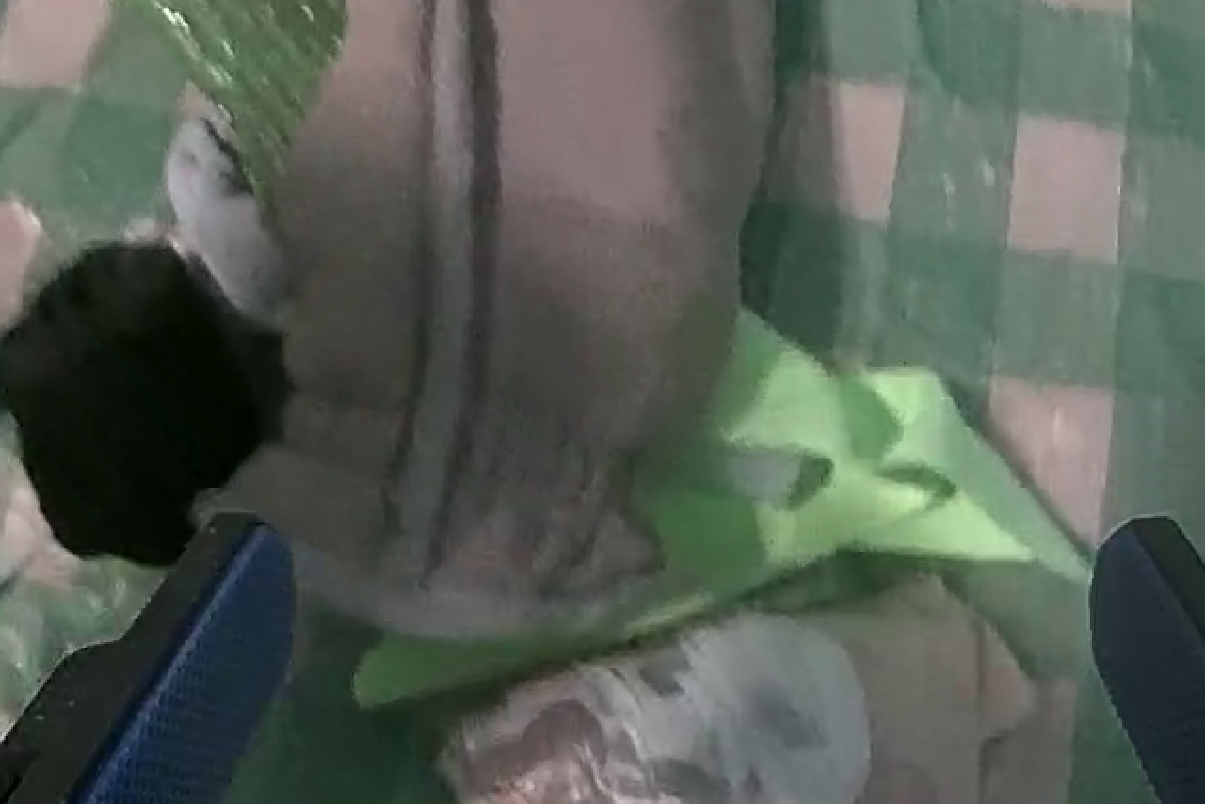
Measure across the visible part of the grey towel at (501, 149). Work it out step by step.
True span ~ 8.1 cm
Edges: (320, 94), (740, 222)
Span in pixels = sqrt((740 - 320)**2 + (222 - 94)**2) = 439 px
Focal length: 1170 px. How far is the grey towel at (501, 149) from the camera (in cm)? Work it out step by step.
Depth = focal length * true span / span in pixels = 1170 * 8.1 / 439 = 21.6 cm
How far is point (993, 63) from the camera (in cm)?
28.7
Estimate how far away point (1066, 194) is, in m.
0.277
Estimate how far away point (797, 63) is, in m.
0.288
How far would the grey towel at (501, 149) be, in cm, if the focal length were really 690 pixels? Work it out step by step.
Depth = focal length * true span / span in pixels = 690 * 8.1 / 439 = 12.7 cm
